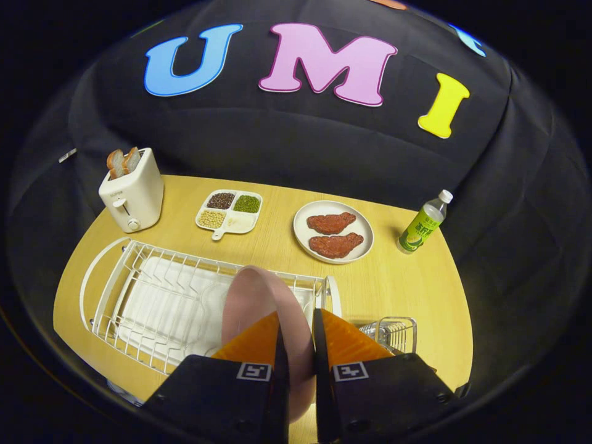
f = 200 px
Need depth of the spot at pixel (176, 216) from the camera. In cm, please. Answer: 47.7 cm
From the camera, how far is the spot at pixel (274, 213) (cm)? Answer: 53.3 cm
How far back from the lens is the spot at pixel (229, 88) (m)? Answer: 0.429 m
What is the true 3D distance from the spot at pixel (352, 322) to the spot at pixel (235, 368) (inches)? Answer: 13.0 in
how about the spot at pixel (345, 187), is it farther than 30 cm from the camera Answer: yes
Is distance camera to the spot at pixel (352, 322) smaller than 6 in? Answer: no
